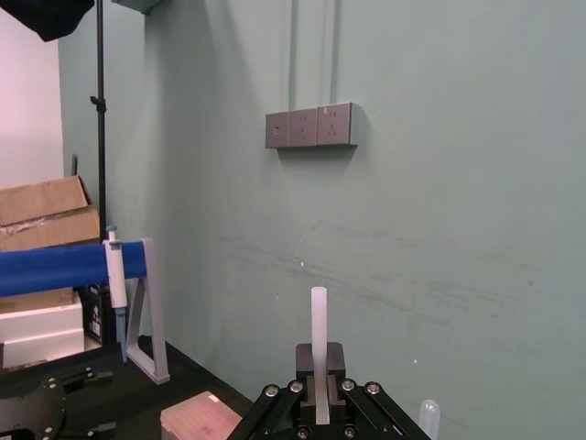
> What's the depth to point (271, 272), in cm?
101.0cm.
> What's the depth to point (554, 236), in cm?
55.2cm.
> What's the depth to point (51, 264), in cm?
59.3cm.
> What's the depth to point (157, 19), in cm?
137.6cm.
